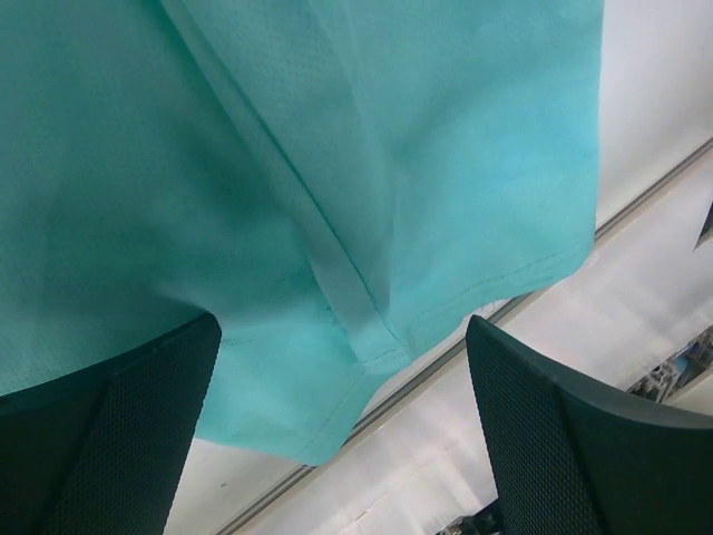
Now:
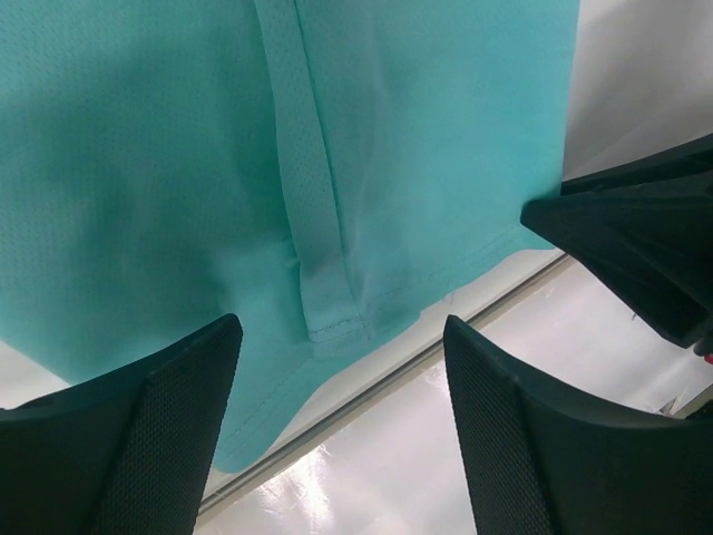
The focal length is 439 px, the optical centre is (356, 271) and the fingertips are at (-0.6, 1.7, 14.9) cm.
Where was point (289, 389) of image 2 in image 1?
[352, 398]
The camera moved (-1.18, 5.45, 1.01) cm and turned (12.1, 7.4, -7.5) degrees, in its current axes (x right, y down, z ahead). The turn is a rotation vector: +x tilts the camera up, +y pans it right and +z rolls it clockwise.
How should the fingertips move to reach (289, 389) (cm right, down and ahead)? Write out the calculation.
Match in image 1: (352, 398)
Lens distortion: small
With the camera's turn undone = (352, 398) rotated by (-12.1, -7.4, 7.5) degrees = (267, 503)
Parallax in y = 503 − 389 = 114 px
Pixels from centre = 503 − 271 = 232 px
Depth = (focal length × move down − pixels from centre × move ahead) ÷ parallax = (439 × 5.45 − 232 × 1.01) ÷ 114 = (2392.55 − 234.32) ÷ 114 = 2158.23 ÷ 114 = 18.9 cm
Right of the camera = (x − centre x) × depth ÷ focal length = (289 − 356) × 18.9 ÷ 439 = -2.9 cm
Down from the camera = (y − centre y) × depth ÷ focal length = (389 − 271) × 18.9 ÷ 439 = 5.1 cm
From the fingertips = (right, down, depth) − fingertips = (-2.9, 5.1, 18.9) − (-0.6, 1.7, 14.9) = (-2.3, 3.4, 4.0) cm
If I closed now, would that point be between the fingertips? no
